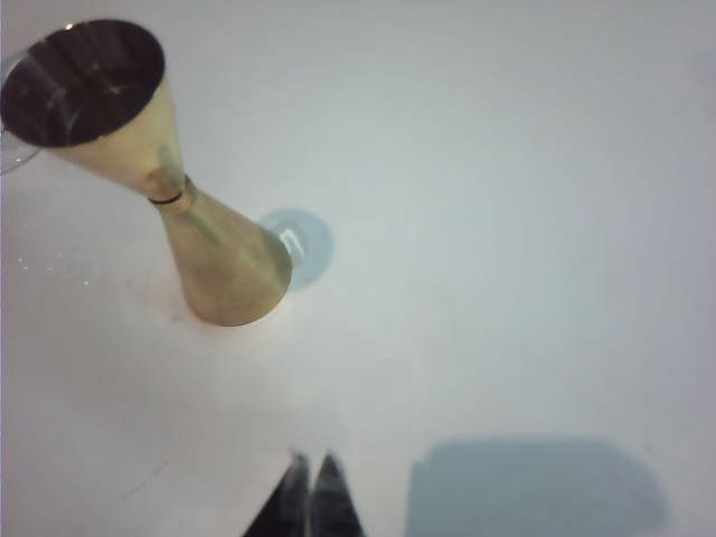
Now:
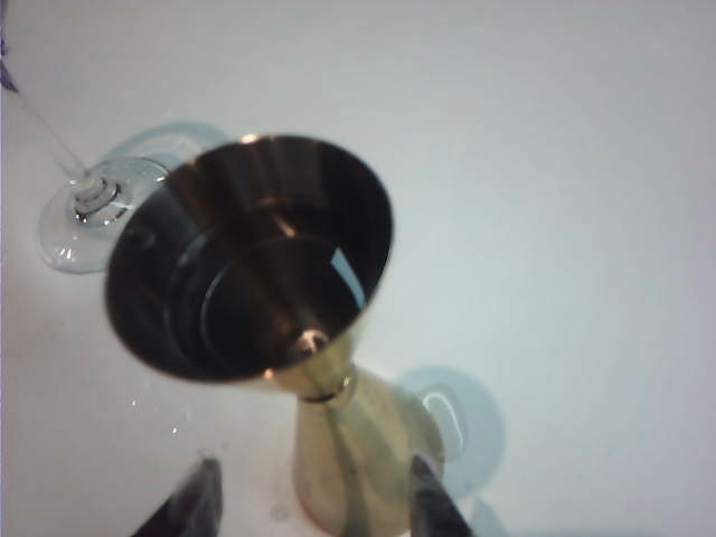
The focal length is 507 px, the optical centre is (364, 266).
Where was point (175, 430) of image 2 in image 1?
[86, 282]
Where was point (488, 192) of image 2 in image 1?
[322, 77]
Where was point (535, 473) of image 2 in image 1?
[352, 266]
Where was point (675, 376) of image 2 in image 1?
[446, 193]
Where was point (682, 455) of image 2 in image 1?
[447, 241]
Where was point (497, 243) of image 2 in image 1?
[329, 116]
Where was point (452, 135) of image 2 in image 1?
[293, 32]
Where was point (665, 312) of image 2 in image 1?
[443, 152]
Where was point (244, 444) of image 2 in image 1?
[144, 280]
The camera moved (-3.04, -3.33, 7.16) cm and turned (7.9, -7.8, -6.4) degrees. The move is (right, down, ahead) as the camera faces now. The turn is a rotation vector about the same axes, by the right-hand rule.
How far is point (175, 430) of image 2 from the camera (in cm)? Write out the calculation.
Same point in image 1: (86, 282)
Lens distortion: small
With the camera's turn undone = (86, 282) rotated by (-7.9, 7.8, 6.4) degrees = (164, 324)
Parallax in y = 324 - 430 = -106 px
Pixels from centre = 324 - 266 = 58 px
Depth = (focal length × move down - pixels from centre × move ahead) / parallax = (507 × (-3.33) - 58 × 7.16) / (-106) = (-1688.31 - 415.28) / (-106) = -2103.59 / (-106) = 19.8 cm
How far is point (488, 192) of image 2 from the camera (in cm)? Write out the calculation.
Same point in image 1: (322, 77)
Lens distortion: small
With the camera's turn undone = (322, 77) rotated by (-7.9, 7.8, 6.4) degrees = (408, 154)
Parallax in x = 408 - 488 = -80 px
Pixels from centre = 408 - 364 = 44 px
Depth = (focal length × move right - pixels from centre × move ahead) / parallax = (507 × (-3.04) - 44 × 7.16) / (-80) = (-1541.28 - 315.04) / (-80) = -1856.32 / (-80) = 23.2 cm
